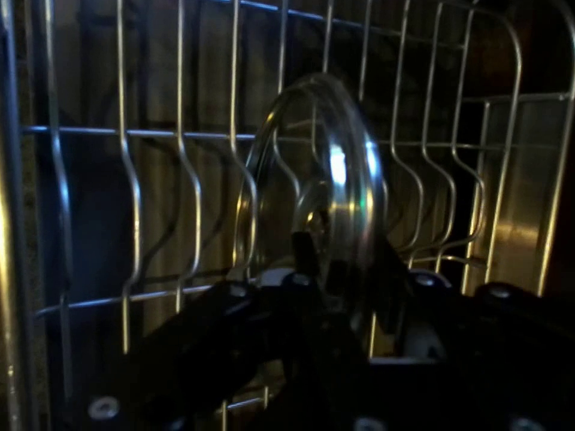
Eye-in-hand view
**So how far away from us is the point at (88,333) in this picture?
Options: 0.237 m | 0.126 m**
0.237 m

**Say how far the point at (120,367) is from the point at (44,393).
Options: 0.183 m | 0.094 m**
0.183 m

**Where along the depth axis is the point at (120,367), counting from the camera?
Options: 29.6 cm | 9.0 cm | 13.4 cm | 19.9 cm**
9.0 cm

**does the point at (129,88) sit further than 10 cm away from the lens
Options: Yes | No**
Yes

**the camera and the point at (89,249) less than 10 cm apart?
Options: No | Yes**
No

